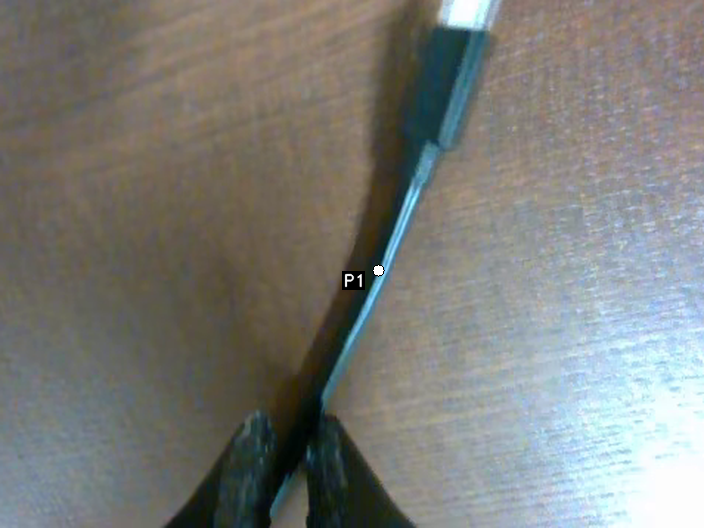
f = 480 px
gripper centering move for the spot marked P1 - 1.6 centimeters right / 3.0 centimeters up
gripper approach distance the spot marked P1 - 1.3 centimeters
